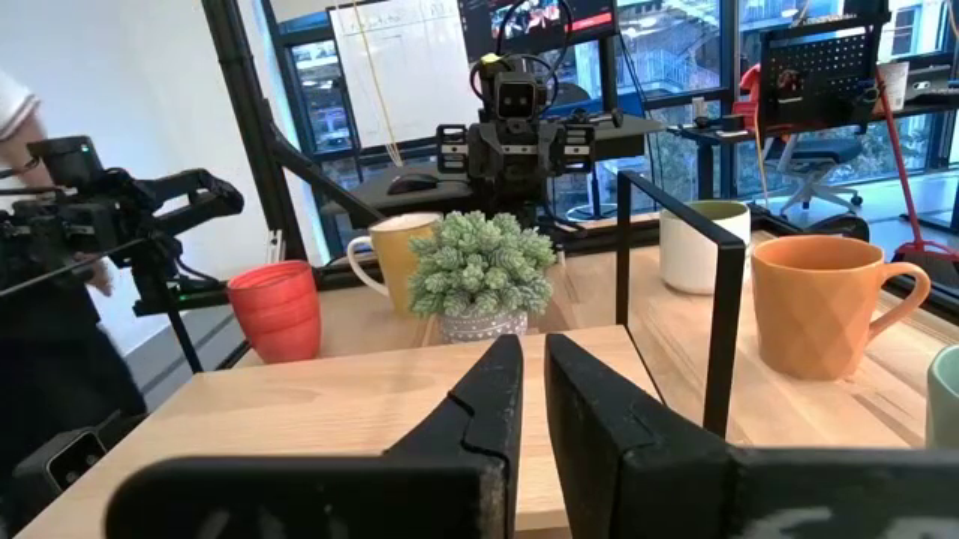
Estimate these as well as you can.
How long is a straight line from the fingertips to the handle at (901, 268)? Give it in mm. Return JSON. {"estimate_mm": 388}
